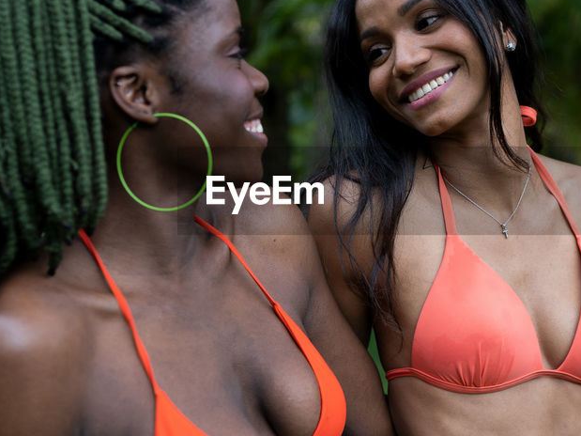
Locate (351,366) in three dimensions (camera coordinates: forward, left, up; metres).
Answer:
(1.86, -0.13, -0.31)

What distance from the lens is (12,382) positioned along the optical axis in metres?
1.25

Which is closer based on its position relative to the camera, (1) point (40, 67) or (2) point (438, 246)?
(1) point (40, 67)

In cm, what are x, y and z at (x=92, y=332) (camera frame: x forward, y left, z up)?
(139, 30, -18)

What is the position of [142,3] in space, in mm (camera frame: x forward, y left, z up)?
(1400, 233, 340)

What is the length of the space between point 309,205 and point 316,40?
5410 millimetres

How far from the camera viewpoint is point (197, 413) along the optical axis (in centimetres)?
147

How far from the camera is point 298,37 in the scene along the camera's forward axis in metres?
7.09

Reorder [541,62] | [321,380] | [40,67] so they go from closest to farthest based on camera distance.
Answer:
1. [40,67]
2. [321,380]
3. [541,62]

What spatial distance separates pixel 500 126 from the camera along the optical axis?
1932mm

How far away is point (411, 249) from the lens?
1897mm

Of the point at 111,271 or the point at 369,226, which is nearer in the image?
the point at 111,271

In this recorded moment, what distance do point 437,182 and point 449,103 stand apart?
0.76 ft

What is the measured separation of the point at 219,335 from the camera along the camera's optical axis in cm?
158

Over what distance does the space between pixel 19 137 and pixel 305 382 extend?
2.16ft

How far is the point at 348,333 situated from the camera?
1860 mm

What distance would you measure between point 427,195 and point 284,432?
2.17 feet

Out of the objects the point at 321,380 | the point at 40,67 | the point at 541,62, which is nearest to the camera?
the point at 40,67

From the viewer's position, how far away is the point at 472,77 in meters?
1.85

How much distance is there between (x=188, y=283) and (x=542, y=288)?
0.80 metres

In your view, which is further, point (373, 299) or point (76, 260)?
point (373, 299)

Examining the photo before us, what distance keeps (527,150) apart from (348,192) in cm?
47

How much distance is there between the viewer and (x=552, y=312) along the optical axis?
6.16 feet
